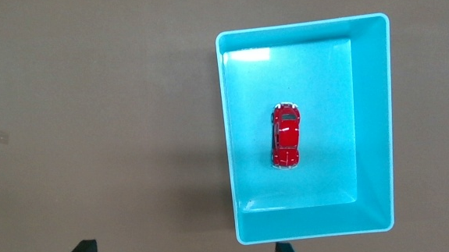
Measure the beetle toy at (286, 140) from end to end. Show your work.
Actual size ≈ 11.1 cm
Edge pixels: (286, 103), (286, 167)
Size in pixels = 167 - 103 = 64 px
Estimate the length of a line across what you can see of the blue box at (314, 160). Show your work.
Actual size ≈ 32.4 cm
Edge pixels: (301, 23), (322, 236)
Size in pixels = sqrt((322 - 301)^2 + (236 - 23)^2) = 214 px
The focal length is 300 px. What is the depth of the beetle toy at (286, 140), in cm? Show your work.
Depth = focal length * actual size / size in pixels = 300 * 11.1 / 64 = 52.0 cm
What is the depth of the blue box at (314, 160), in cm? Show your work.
Depth = focal length * actual size / size in pixels = 300 * 32.4 / 214 = 45.4 cm
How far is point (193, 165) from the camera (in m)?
0.56
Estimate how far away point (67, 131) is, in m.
0.55
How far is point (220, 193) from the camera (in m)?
0.56
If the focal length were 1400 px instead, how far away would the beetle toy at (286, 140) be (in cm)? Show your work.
Depth = focal length * actual size / size in pixels = 1400 * 11.1 / 64 = 242.8 cm
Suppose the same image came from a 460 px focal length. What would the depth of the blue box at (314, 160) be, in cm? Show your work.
Depth = focal length * actual size / size in pixels = 460 * 32.4 / 214 = 69.6 cm
